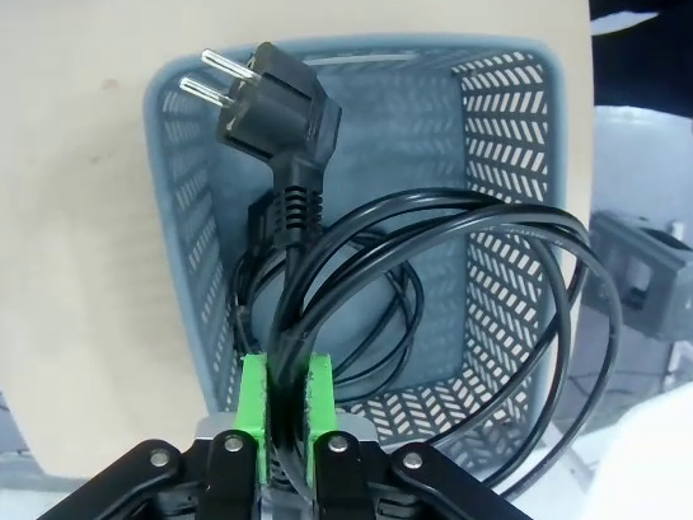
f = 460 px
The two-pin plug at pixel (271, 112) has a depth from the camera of 13.2 cm.
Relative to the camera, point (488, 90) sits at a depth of 30.3 cm.
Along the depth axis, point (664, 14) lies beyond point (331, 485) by 44.8 cm.
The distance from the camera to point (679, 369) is 171.3 cm.
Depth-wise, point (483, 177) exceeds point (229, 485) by 25.2 cm.
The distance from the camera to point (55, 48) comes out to 27.9 cm.
